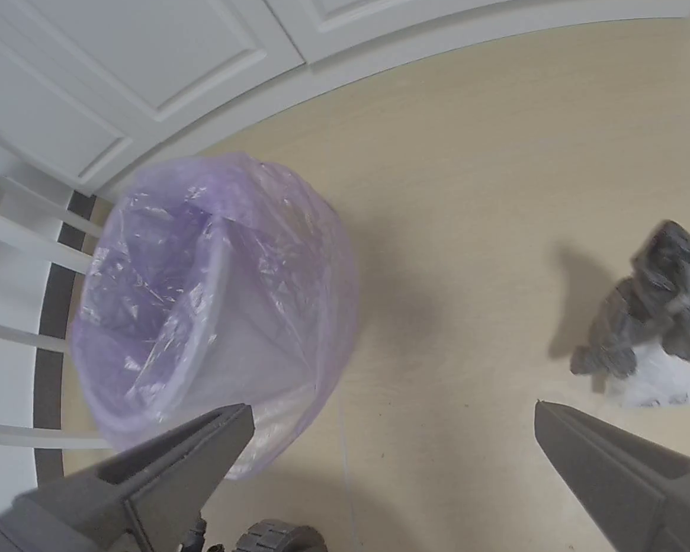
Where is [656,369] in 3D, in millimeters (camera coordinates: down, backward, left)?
(86, -176, -260)

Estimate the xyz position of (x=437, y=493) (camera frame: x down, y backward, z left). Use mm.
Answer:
(246, -295, -97)

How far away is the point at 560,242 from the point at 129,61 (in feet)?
2.480

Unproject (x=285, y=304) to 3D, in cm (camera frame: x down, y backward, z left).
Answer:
(1.9, -19.9, 3.9)

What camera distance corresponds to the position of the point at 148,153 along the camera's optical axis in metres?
0.678

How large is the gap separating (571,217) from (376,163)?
29.0 cm

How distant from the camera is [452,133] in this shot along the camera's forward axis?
411mm

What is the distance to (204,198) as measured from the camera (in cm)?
20.2

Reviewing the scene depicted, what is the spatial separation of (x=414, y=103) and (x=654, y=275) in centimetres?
43.8

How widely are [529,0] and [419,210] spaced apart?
1.375ft

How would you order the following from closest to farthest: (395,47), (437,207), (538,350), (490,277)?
1. (538,350)
2. (490,277)
3. (437,207)
4. (395,47)

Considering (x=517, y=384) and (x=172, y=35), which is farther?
(x=172, y=35)

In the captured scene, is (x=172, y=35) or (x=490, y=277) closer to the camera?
(x=490, y=277)

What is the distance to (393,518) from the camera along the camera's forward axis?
0.306 m

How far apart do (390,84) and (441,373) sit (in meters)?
0.488

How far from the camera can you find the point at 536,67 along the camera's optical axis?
37.6cm

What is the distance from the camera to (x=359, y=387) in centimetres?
37.2

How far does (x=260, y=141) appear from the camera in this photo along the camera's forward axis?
1.975ft

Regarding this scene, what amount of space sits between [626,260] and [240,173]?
15.91 inches

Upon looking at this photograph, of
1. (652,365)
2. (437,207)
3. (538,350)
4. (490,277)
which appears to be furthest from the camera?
(437,207)

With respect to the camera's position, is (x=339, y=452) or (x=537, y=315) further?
(x=339, y=452)

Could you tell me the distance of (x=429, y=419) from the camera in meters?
0.324

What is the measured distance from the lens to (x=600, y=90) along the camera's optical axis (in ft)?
1.044
